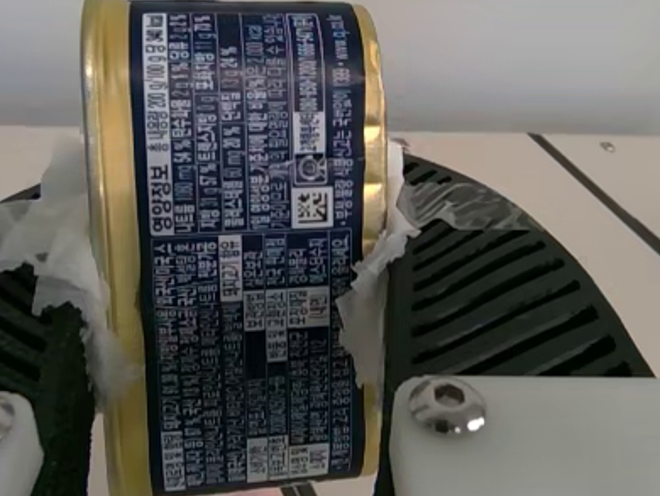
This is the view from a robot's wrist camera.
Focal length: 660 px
Prompt: How long is the can physically? Answer in cm. Round it.
Response: 8 cm.

Prompt: What's the can's width? Answer in cm. Round it.
Response: 4 cm.

Prompt: I want to know how far the can is from the camera. Answer in cm. Round it.
Response: 10 cm.

